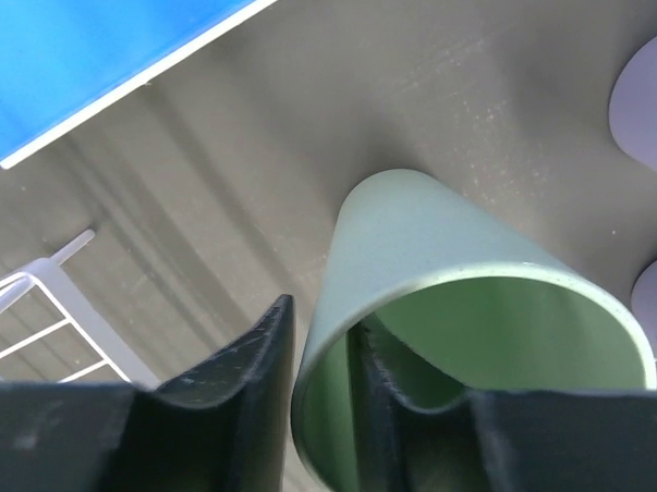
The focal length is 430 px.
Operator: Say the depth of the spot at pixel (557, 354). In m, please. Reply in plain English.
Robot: The spot at pixel (557, 354) sits about 0.133 meters away.
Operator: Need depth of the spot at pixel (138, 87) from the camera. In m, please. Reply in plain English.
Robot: Estimated at 0.190 meters.
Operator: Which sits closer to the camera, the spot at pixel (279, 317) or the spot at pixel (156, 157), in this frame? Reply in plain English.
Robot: That would be the spot at pixel (279, 317).
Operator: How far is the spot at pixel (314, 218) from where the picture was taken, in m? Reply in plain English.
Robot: That's 0.216 meters.
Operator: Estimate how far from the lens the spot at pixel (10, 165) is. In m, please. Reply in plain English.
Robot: The camera is 0.187 meters from the spot at pixel (10, 165).
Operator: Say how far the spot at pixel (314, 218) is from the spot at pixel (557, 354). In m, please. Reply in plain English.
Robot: ~0.125 meters
